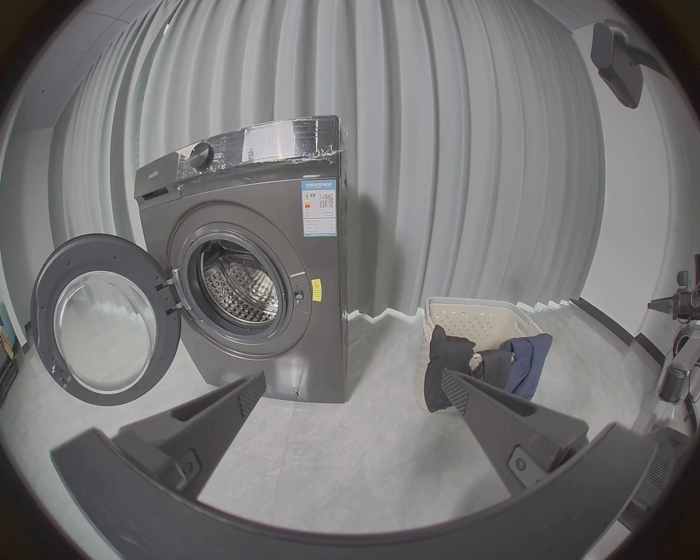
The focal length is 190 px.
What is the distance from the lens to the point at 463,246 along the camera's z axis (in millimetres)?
1001

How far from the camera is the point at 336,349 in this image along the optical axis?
49.6cm

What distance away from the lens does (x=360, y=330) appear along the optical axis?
1.044 m

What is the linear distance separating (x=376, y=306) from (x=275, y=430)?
2.590ft

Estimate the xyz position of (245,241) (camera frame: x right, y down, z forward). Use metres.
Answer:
(-0.233, -0.085, 0.387)

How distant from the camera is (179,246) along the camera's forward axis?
398mm

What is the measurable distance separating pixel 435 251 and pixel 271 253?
35.51 inches

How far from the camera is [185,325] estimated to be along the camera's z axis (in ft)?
1.614

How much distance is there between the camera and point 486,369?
1.324 ft

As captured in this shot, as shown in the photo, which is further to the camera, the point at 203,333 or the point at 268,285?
the point at 268,285

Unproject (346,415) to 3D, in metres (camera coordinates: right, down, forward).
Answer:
(-0.011, 0.485, 0.586)

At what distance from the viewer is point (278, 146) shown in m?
0.300

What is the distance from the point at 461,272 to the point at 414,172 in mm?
648

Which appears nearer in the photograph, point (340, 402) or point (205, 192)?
point (205, 192)

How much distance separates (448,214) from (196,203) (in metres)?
1.051

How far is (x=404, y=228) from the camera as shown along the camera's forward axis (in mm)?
974

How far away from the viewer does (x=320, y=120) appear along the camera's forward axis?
288mm

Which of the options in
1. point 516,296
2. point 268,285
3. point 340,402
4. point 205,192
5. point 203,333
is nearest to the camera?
point 205,192

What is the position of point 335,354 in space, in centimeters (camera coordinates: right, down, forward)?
(-3.9, 21.1, 50.4)

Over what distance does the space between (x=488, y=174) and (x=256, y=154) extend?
1.094m

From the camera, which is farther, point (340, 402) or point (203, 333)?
point (340, 402)

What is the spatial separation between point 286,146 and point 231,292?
1.809 ft

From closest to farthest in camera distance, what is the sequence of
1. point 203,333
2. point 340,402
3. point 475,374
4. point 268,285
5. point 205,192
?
point 205,192
point 475,374
point 203,333
point 340,402
point 268,285
